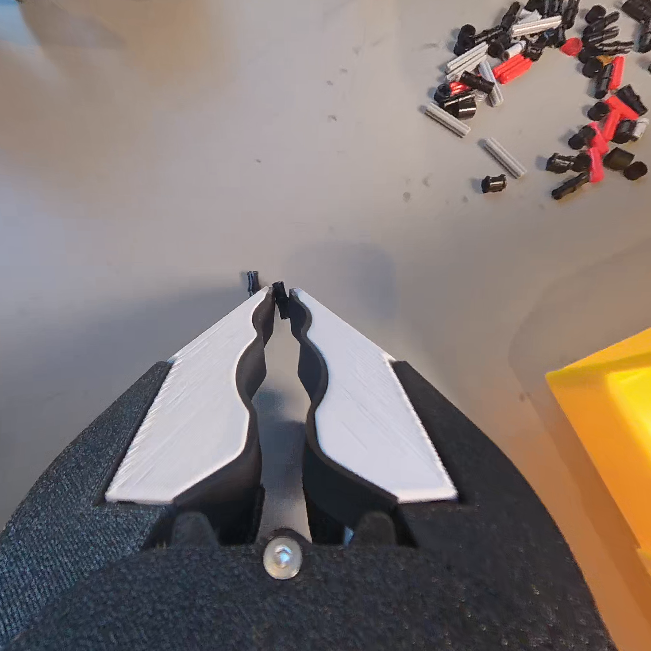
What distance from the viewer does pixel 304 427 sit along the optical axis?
151 millimetres

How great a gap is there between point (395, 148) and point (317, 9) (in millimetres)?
89

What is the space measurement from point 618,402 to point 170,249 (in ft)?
0.566

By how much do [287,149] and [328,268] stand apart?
6.3cm

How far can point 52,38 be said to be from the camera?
0.173m

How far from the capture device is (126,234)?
0.522 ft

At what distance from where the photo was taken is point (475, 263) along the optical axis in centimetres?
17.0

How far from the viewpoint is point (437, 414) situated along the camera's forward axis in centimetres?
8.3

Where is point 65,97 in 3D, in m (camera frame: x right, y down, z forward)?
(-0.134, -0.117, 0.168)

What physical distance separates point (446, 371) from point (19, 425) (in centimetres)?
18.7

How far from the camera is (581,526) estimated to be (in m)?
0.154

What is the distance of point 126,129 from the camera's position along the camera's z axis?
168 millimetres

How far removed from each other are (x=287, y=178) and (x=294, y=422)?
11.4 cm

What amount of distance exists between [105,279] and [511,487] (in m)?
0.169

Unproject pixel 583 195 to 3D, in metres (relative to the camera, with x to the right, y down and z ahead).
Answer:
(0.117, -0.060, 0.180)

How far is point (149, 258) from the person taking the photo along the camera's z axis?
0.158 metres

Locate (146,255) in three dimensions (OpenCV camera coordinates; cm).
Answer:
(-8.5, -3.3, 15.8)

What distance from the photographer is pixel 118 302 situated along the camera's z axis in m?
0.153
